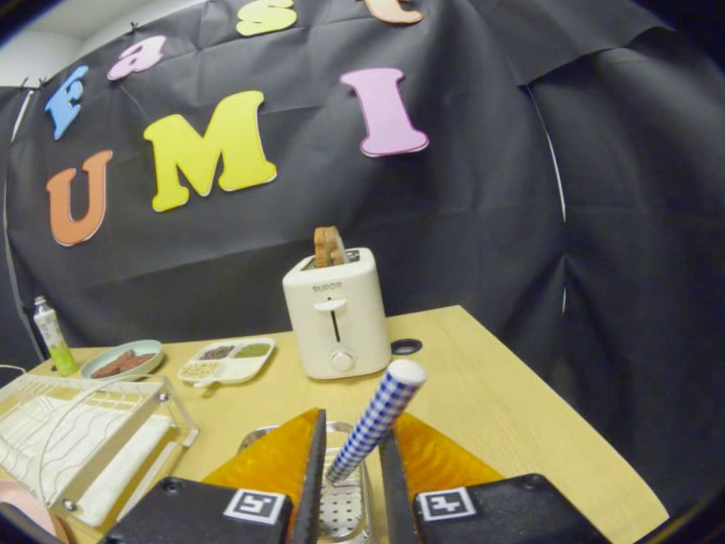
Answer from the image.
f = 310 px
- The white toaster at (x=333, y=295): how wide? [m] Just the number.
= 0.119
- Where along the depth axis is the white toaster at (x=333, y=295), counting from the camera? [m] Just the number.
= 0.372
